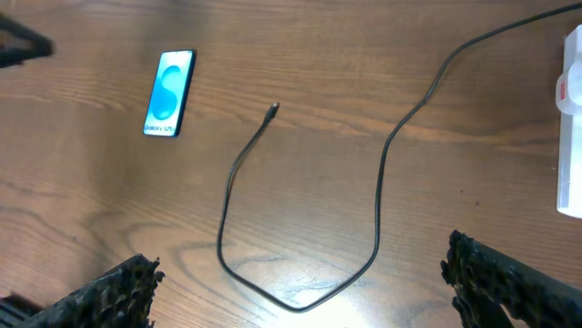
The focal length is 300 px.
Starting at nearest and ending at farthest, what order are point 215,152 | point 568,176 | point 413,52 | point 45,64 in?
point 568,176
point 413,52
point 215,152
point 45,64

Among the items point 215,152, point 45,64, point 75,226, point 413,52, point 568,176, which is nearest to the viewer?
point 568,176

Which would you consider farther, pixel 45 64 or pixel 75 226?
pixel 45 64

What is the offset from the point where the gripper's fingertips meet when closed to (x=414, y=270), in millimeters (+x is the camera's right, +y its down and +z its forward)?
(146, 90, 246)

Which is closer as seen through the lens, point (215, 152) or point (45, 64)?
point (215, 152)

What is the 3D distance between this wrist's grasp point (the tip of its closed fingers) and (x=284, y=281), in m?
0.32

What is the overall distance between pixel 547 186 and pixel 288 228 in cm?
29.8

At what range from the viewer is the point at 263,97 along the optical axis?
1.487 feet

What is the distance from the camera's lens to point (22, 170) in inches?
24.35

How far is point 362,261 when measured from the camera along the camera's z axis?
14.23 inches

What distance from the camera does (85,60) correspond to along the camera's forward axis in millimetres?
618

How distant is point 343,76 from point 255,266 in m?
0.29

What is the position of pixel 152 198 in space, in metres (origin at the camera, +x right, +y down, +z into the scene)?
(-0.226, 0.059, 0.489)

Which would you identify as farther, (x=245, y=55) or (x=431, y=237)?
(x=245, y=55)

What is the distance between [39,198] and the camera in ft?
1.92

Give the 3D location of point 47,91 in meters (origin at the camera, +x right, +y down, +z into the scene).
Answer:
(-0.526, -0.155, 0.639)

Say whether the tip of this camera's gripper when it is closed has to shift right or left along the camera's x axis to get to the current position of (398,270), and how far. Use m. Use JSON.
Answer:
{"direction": "right", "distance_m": 0.130}

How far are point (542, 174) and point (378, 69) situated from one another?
22.3 centimetres

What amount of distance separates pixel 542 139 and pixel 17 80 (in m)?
1.00

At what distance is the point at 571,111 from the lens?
0.29 meters

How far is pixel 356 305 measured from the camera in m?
0.35

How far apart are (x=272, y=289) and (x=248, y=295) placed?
0.04m

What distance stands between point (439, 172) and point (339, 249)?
153 millimetres

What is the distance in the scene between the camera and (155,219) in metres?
0.48

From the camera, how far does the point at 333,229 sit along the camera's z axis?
0.38 metres

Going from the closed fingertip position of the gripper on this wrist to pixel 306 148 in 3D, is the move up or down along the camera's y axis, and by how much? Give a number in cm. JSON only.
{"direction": "up", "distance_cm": 5.4}

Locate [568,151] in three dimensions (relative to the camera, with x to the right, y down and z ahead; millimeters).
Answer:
(286, -11, 299)
